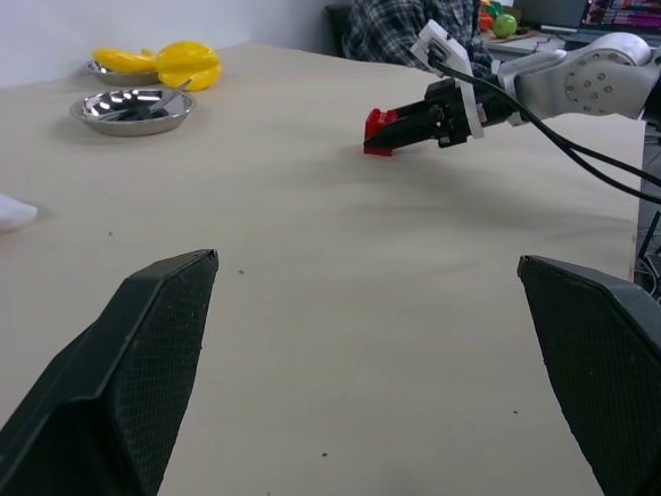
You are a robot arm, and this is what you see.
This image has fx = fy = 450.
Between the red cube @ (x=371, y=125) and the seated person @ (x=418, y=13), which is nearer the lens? the red cube
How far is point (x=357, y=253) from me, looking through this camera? 32.8cm
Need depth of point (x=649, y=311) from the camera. 6.9cm
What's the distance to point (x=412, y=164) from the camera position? 46.7cm
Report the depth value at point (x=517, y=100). 40.4cm
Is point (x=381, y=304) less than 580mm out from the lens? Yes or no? yes
